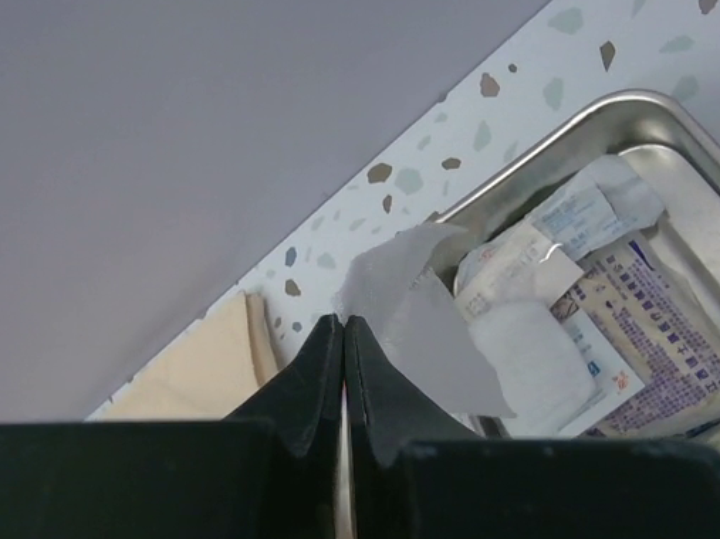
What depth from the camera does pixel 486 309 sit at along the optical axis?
309 millimetres

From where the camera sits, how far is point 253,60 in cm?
30.2

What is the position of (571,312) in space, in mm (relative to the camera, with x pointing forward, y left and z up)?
(271, -102, -21)

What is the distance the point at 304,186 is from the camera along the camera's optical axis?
1.312 ft

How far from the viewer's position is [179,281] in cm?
43.7

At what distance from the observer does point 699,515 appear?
3.1cm

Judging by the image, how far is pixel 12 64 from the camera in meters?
0.255

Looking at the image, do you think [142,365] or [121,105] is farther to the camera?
[142,365]

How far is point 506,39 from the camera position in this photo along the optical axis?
35.6cm

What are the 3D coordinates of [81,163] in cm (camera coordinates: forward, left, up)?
(31.5, 16.0, 6.1)

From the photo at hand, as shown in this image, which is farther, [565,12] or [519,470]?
[565,12]

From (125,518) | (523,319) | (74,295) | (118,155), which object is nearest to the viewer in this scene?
(125,518)

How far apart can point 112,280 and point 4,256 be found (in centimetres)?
7.5

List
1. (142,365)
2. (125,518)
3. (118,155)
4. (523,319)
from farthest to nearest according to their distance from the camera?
1. (142,365)
2. (118,155)
3. (523,319)
4. (125,518)

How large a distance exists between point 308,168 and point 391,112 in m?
0.067

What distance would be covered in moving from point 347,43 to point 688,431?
0.257 m

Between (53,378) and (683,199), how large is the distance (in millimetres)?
493

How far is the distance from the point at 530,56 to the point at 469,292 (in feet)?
0.503

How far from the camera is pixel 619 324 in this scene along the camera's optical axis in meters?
0.253

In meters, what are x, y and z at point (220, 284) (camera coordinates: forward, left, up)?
(0.457, 0.114, -0.012)

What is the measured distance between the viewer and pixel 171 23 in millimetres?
268

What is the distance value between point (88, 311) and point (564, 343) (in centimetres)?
34.6

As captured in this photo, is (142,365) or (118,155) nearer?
(118,155)
